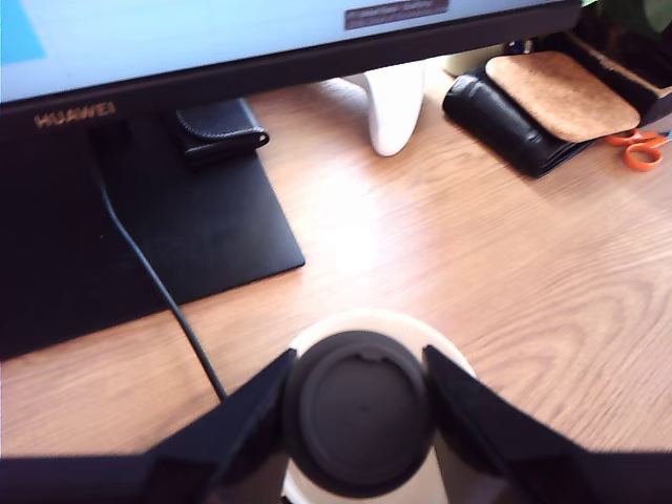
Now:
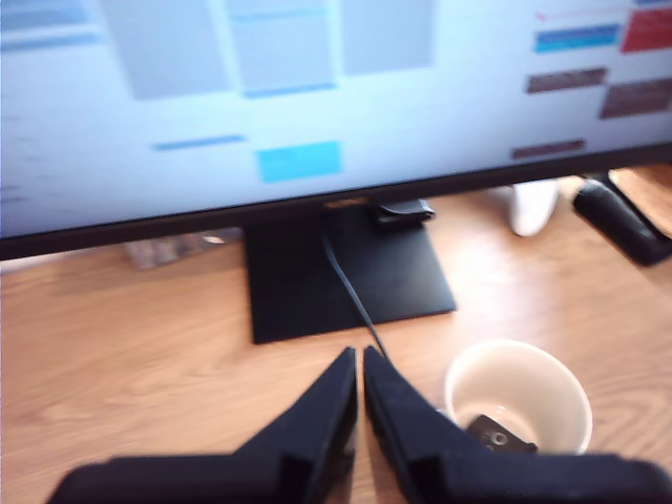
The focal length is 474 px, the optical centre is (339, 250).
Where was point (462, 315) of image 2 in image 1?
[314, 271]
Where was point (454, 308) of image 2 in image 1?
[303, 262]
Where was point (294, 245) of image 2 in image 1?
[62, 199]
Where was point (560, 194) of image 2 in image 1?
[426, 99]
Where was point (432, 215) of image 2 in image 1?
[266, 138]
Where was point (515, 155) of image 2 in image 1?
[352, 23]
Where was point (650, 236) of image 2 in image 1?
[537, 139]
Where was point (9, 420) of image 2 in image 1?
out of view
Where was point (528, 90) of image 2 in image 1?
out of view
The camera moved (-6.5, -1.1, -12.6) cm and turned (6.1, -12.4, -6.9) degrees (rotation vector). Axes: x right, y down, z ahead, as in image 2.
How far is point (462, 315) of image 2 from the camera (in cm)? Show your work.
In image 1: (314, 271)
Lens distortion: small
Without the rotation = (314, 271) rotated by (-6.1, 12.4, 6.9) degrees = (412, 326)
Parallax in x = 412 - 462 = -50 px
Pixels from centre = 412 - 339 = 73 px
Depth = (focal length * move right - pixels from centre * move ahead) / parallax = (474 * (-6.5) - 73 * (-12.6)) / (-50) = (-3081 - (-919.8)) / (-50) = -2161.2 / (-50) = 43.2 cm
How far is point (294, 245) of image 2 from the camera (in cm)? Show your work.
In image 1: (62, 199)
Lens distortion: small
Without the rotation = (62, 199) rotated by (-6.1, 12.4, 6.9) degrees = (192, 228)
Parallax in x = 192 - 294 = -102 px
Pixels from centre = 192 - 339 = -147 px
Depth = (focal length * move right - pixels from centre * move ahead) / parallax = (474 * (-6.5) - (-147) * (-12.6)) / (-102) = (-3081 - 1852.2) / (-102) = -4933.2 / (-102) = 48.4 cm
